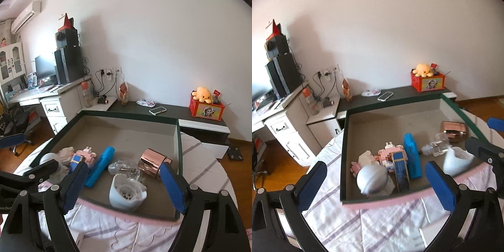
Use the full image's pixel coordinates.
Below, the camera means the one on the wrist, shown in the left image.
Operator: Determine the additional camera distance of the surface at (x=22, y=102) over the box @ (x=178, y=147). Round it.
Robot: 82 cm
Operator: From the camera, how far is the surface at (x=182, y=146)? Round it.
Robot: 27 cm
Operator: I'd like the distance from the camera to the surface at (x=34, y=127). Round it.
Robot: 180 cm
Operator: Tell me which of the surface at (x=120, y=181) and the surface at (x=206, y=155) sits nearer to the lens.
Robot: the surface at (x=120, y=181)
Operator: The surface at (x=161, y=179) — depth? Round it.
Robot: 20 cm
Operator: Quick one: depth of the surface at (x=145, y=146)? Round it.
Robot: 28 cm
